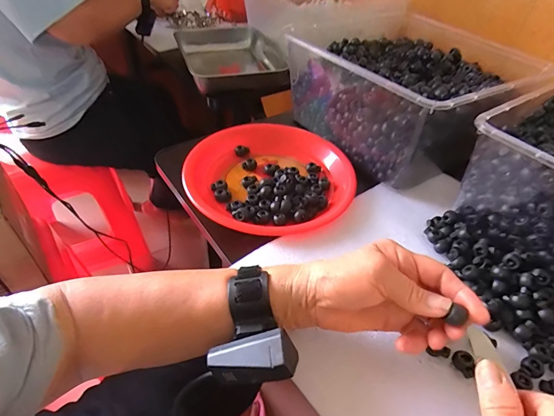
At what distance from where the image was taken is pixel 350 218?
436 millimetres

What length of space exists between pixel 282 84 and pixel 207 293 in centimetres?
51.8

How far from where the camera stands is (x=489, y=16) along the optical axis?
684 mm

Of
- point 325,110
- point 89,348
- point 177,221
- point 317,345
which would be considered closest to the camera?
point 89,348

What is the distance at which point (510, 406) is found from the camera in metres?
0.229

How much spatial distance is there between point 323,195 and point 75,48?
66.6 cm

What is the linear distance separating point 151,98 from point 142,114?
7.6cm

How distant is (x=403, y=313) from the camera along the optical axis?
30.4cm

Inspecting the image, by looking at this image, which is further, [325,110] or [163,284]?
[325,110]

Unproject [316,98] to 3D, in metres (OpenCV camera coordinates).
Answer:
(0.061, -0.171, 0.546)

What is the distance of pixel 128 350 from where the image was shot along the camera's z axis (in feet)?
0.977

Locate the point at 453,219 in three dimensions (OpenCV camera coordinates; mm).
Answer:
(215, 14, 429)

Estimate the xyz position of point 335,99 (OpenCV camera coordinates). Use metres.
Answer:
(0.085, -0.157, 0.507)

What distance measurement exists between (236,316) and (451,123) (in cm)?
35.5

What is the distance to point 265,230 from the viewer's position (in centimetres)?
40.9

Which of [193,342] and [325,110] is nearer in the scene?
[193,342]

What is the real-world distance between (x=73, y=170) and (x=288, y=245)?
0.749m

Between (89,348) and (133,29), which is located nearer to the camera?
(89,348)

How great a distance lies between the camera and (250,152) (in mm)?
541

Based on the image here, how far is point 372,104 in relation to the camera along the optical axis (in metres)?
0.462

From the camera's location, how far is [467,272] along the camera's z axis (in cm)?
37.2

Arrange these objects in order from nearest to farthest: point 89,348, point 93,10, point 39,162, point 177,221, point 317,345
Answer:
1. point 89,348
2. point 317,345
3. point 93,10
4. point 39,162
5. point 177,221

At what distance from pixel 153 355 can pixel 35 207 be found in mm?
1218
